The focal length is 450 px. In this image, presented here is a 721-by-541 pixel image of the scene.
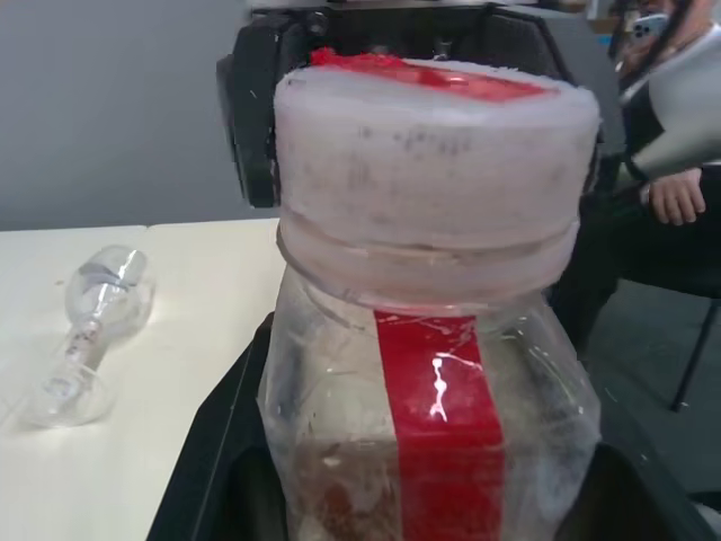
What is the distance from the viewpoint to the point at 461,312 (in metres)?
0.060

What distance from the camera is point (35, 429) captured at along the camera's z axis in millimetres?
320

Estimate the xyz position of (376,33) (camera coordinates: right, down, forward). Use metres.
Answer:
(0.004, -0.062, 0.115)

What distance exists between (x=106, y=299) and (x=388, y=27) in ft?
1.281

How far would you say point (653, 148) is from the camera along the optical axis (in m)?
0.279

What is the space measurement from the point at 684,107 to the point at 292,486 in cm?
30.5

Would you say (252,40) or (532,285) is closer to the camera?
(532,285)

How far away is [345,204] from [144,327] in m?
0.409

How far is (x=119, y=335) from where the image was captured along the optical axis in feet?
1.309

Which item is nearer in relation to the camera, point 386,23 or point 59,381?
point 386,23

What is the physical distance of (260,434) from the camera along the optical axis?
6.2 centimetres

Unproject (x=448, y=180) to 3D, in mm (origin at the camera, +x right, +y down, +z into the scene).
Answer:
(10, -11, 55)

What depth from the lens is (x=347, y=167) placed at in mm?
55

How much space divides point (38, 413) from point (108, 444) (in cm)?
7.2

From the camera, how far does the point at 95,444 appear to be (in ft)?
1.016

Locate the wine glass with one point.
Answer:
[91, 333]

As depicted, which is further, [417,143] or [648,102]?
[648,102]

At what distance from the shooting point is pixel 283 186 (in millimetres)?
62
